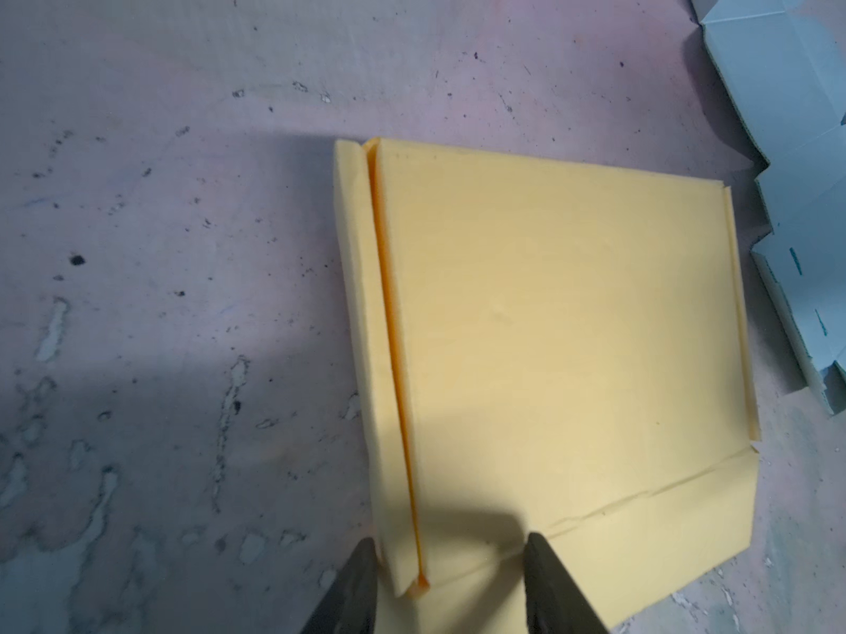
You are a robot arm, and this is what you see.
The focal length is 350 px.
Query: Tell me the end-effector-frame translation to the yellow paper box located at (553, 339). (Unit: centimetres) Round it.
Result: The fingertips need to go 3 cm right, 4 cm up and 4 cm forward.
